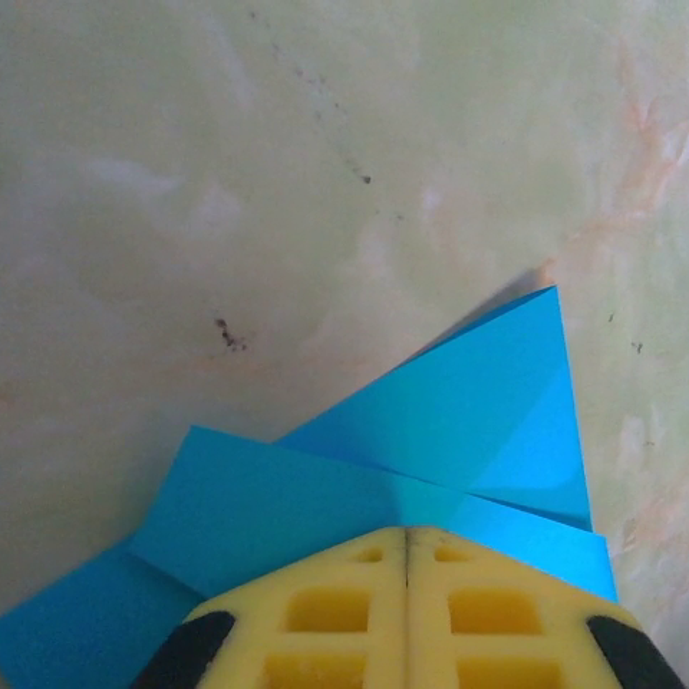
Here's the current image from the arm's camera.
how far to strafe and how far to raise or lower to aim at the teal paper at column 243, row 508
Roughly is fine. Spell it out.
=> two centimetres to the left / two centimetres up
Gripper needs to go left or right to reach the blue paper at column 86, row 635?
=> left
